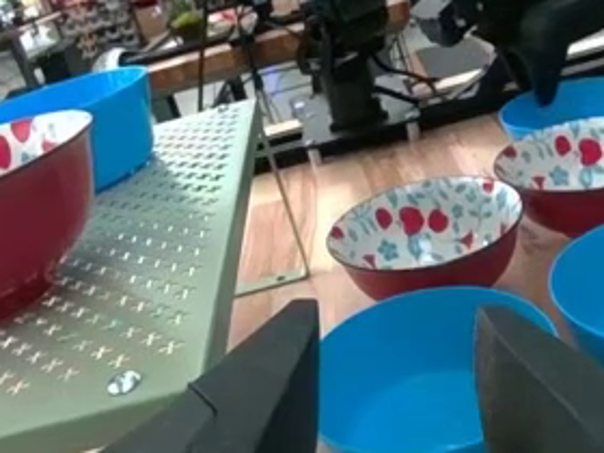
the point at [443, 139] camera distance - 71.8 centimeters
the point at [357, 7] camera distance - 68.4 centimeters
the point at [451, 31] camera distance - 54.4 centimeters
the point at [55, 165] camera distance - 26.1 centimeters
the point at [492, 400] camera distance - 9.5 centimeters
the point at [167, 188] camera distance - 36.6 centimeters
